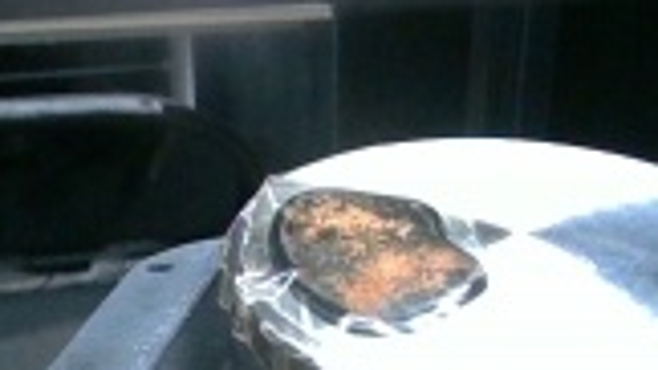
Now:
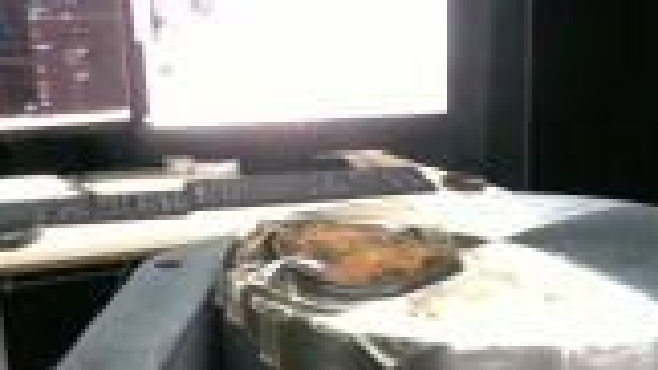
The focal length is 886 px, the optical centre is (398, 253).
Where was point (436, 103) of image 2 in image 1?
out of view
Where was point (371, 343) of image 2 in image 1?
moved
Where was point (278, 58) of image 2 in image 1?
out of view
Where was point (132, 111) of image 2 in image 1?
out of view
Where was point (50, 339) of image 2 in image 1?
out of view
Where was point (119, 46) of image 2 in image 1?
out of view
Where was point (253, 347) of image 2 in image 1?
on the gripper
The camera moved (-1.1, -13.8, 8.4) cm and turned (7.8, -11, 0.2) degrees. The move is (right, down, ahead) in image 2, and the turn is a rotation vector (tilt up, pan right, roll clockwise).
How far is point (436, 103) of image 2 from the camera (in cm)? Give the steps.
Same point in image 1: out of view, so can't triangulate
Depth by eye ≈ 224.8 cm
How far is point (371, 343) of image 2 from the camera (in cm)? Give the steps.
Same point in image 1: it moved, so can't triangulate
Depth by eye ≈ 7.1 cm
